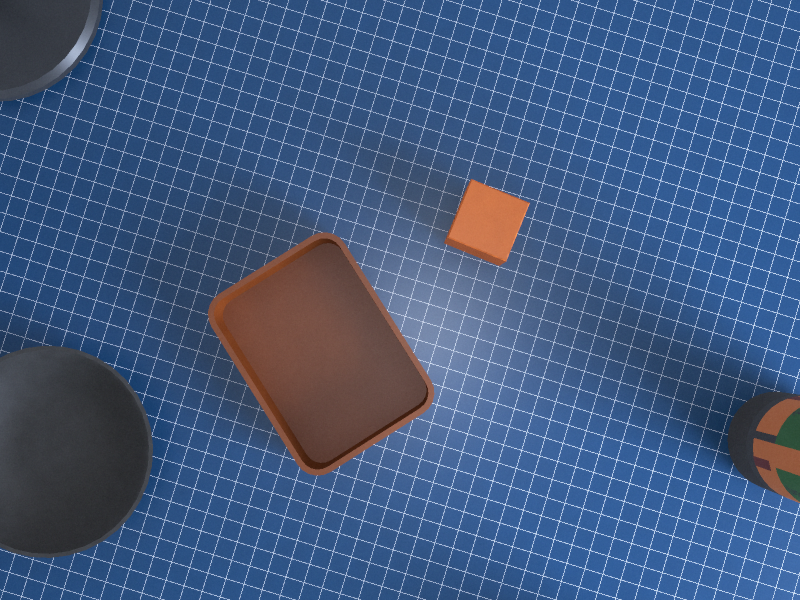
The tray seen at <321, 353> has a depth from the camera of 74.8 centimetres.
The block seen at <486, 223> has a depth from the camera of 70.9 centimetres.
The distance between the lens and the point at <353, 319> is 74.9 centimetres.
The distance between the camera and the bowl seen at <67, 451> comes out to 74.2 centimetres.
The point at <59, 348> lies at roughly 71.4 centimetres from the camera.
From the lens, the point at <255, 487> is about 74.7 centimetres away.
